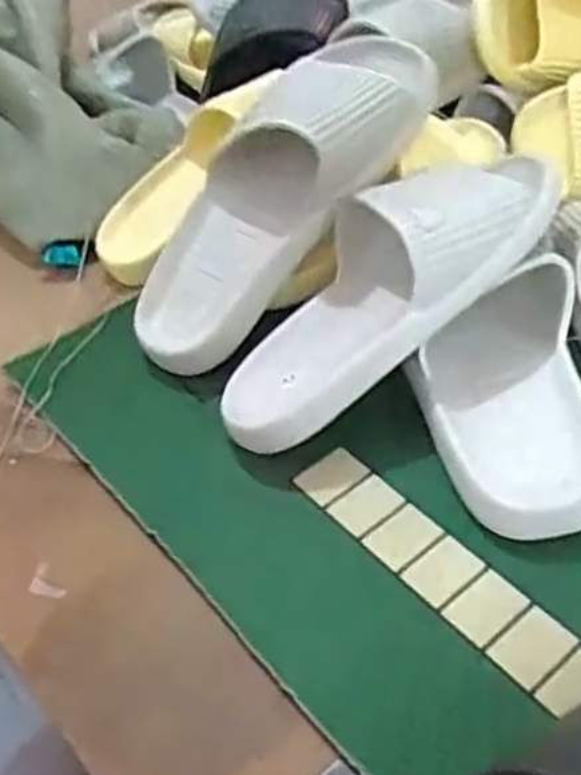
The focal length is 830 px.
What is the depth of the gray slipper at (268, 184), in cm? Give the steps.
Edge pixels: (415, 46), (148, 358)
Actual size across the view: about 28.2 cm
Apparent size = sqrt((415 - 148)^2 + (358 - 46)^2) = 411 px
Distance = focal length * actual size / apparent size = 830 * 28.2 / 411 = 56.9 cm
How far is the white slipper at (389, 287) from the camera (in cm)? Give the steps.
Edge pixels: (226, 427), (546, 163)
Actual size across the view: about 26.3 cm
Apparent size = sqrt((546 - 226)^2 + (427 - 163)^2) = 415 px
Distance = focal length * actual size / apparent size = 830 * 26.3 / 415 = 52.6 cm
